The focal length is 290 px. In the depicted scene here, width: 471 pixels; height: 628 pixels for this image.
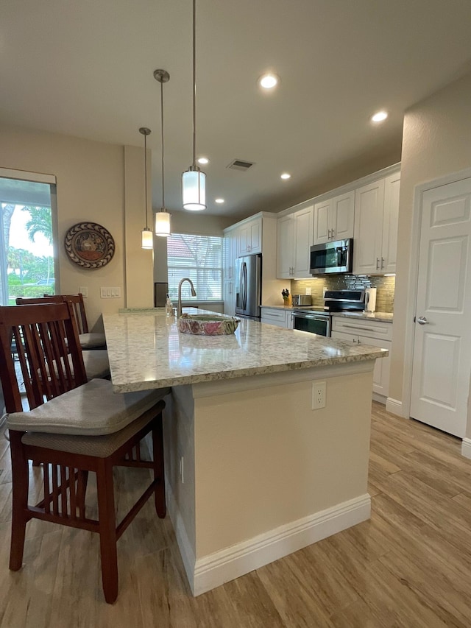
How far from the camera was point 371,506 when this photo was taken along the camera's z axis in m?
1.57

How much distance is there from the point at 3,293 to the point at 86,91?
379 centimetres

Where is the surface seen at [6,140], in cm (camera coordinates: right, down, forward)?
(-226, -171, 290)

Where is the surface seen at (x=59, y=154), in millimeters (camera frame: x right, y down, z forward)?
(-1849, -1675, 3092)

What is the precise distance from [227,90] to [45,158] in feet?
6.64

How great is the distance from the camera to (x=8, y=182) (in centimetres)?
383

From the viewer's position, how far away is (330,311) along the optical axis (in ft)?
12.2

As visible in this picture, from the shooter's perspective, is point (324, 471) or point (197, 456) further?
point (324, 471)

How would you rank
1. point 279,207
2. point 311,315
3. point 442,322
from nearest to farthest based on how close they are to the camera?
1. point 442,322
2. point 311,315
3. point 279,207

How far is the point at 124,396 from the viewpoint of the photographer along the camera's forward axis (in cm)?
121

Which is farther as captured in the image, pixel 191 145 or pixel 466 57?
pixel 191 145

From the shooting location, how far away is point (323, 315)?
363cm

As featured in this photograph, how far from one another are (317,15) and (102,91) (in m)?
1.69

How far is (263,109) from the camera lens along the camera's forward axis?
2.59 metres

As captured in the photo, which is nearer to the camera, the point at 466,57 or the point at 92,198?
the point at 466,57

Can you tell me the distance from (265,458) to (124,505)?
35.7 inches

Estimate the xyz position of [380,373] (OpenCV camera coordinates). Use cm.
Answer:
(145, 59, 294)

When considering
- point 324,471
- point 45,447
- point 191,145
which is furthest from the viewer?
point 191,145

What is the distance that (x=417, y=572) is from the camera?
121cm

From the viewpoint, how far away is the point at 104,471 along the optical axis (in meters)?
1.02

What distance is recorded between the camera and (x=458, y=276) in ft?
7.33

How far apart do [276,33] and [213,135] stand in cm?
129

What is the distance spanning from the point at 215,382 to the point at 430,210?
2.41 metres
